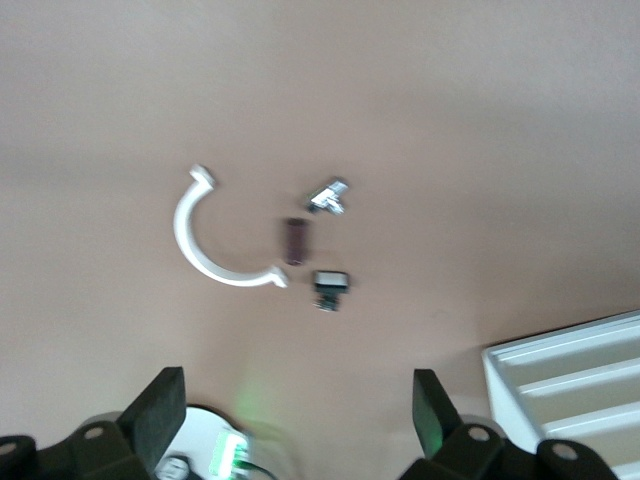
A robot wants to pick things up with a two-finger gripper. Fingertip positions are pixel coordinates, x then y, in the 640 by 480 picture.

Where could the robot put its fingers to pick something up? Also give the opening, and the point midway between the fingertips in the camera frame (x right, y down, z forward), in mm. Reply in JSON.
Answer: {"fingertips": [[280, 238], [311, 240]], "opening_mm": 43, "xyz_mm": [-38, -7, 542]}

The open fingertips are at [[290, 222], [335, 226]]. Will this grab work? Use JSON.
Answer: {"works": false, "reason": "misses"}

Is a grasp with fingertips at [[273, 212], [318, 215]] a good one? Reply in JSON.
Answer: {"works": false, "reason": "slips"}

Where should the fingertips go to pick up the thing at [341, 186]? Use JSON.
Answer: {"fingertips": [[317, 180], [341, 216]]}

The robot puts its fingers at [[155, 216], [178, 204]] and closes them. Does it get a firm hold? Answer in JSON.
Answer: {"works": false, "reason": "finger_hits_object"}

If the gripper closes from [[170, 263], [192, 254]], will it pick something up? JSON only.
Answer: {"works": false, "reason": "finger_hits_object"}

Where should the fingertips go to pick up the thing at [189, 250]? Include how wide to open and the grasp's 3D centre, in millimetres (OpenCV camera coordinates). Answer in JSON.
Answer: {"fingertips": [[190, 270], [219, 251]], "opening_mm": 55, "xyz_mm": [-170, 24, 557]}

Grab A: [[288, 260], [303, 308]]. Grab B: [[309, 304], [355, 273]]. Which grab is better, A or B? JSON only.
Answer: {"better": "B", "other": "misses"}

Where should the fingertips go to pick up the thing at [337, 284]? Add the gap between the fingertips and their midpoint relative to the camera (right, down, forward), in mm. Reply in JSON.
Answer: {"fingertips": [[307, 284], [352, 285]], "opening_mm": 68, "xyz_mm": [10, 60, 575]}

